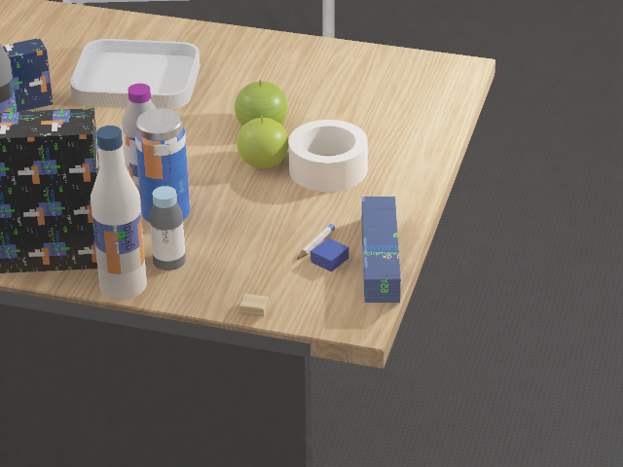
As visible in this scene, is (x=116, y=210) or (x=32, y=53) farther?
(x=32, y=53)

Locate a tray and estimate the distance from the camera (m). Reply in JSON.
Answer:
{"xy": [131, 65], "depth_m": 2.640}

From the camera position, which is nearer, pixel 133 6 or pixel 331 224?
pixel 331 224

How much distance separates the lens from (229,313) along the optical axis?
84.83 inches

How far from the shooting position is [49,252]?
2.210 meters

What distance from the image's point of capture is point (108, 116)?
2.529m

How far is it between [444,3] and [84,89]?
2.029m

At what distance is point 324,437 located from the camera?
3116 mm

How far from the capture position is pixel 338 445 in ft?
10.168

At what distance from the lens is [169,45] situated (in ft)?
8.707

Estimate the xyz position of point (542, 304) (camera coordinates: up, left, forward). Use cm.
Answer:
(-14.0, -45.7, 342.1)

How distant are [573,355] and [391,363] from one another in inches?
13.68

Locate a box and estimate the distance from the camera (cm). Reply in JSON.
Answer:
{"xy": [380, 250], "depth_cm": 219.5}

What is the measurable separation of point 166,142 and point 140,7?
225.3 centimetres

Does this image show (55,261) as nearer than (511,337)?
Yes

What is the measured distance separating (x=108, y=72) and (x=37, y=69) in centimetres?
14.3

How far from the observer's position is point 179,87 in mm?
2588

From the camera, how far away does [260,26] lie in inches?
170.48

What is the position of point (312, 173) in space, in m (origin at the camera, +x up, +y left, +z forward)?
(0.081, -0.002, 2.355)
